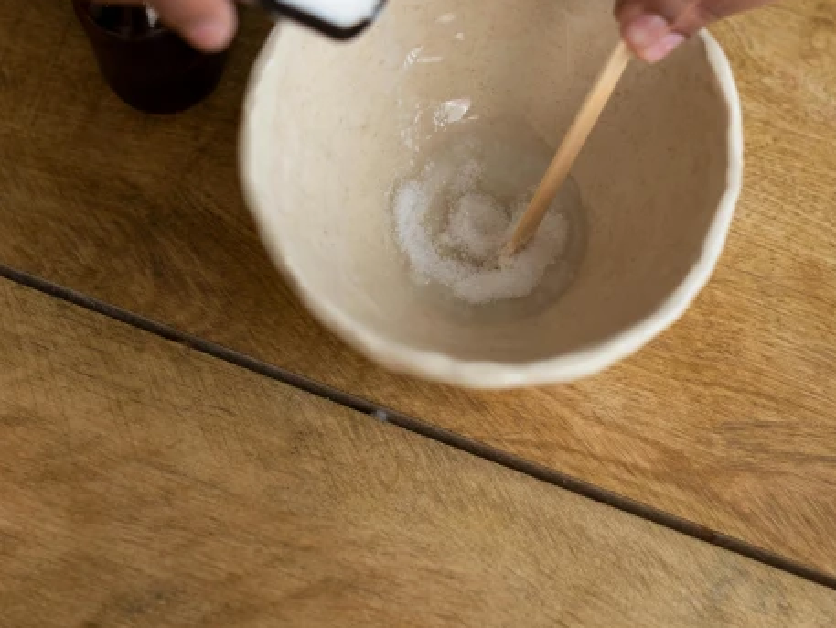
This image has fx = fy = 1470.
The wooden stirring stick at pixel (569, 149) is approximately 0.5 cm in width.
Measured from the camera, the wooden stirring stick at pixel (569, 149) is 39.7 cm away.
